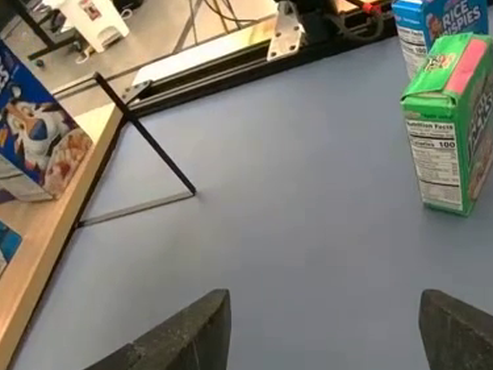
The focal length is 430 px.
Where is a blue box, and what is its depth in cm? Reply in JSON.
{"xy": [434, 13], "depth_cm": 36.2}
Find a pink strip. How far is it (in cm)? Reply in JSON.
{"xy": [475, 49], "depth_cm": 29.1}
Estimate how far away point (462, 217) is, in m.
0.360
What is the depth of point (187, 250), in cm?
47.5
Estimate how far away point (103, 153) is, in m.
0.396
